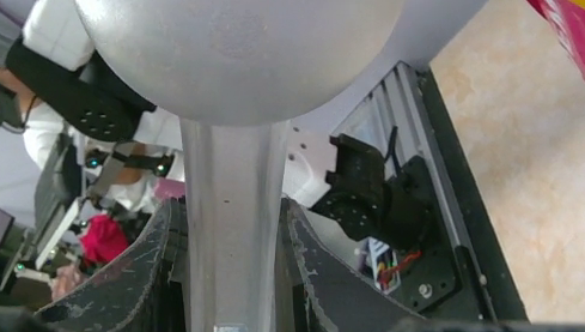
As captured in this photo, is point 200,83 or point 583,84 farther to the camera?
point 583,84

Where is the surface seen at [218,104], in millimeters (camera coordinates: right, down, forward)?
(-14, -11, 92)

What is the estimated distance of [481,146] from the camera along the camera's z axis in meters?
0.588

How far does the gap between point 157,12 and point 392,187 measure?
1.701ft

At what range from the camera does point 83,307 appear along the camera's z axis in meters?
0.075

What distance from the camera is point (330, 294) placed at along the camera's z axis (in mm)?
85

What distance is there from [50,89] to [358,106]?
1.804 feet

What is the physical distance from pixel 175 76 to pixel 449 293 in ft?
1.599

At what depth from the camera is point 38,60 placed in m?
0.406

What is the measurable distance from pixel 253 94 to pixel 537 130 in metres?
0.504

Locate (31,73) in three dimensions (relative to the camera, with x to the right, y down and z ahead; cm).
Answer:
(-21.9, -7.7, 41.2)

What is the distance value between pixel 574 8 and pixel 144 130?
34.8 centimetres

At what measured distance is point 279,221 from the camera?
0.124 metres

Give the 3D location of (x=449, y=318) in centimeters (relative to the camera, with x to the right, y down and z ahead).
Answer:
(14.9, 14.6, 51.9)

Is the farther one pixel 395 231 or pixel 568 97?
pixel 395 231

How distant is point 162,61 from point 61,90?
38.6cm

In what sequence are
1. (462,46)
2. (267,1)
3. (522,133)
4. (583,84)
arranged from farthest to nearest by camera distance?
1. (462,46)
2. (522,133)
3. (583,84)
4. (267,1)

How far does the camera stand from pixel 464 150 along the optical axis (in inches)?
23.95

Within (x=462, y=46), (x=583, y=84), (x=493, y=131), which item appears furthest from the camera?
(x=462, y=46)

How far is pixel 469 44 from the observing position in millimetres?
687

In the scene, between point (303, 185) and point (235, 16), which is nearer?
point (235, 16)

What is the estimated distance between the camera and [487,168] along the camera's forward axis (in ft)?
1.860

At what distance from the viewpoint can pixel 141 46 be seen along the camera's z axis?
85 mm
